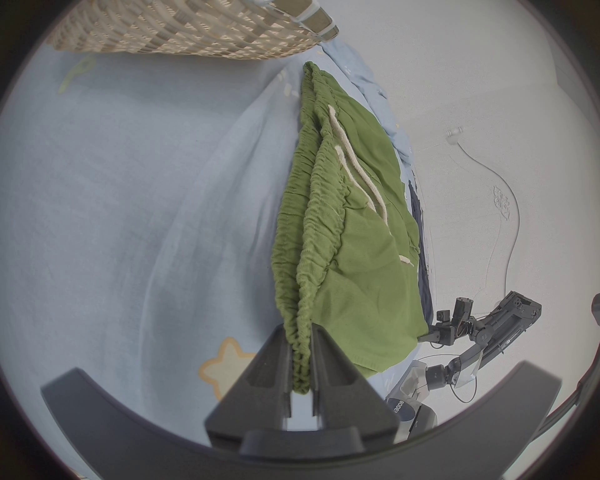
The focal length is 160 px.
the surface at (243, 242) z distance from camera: 8.5 cm
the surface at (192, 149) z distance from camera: 6.9 cm
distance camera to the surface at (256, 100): 10.3 cm
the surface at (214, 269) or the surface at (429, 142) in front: The surface at (214, 269)
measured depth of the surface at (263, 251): 9.2 cm
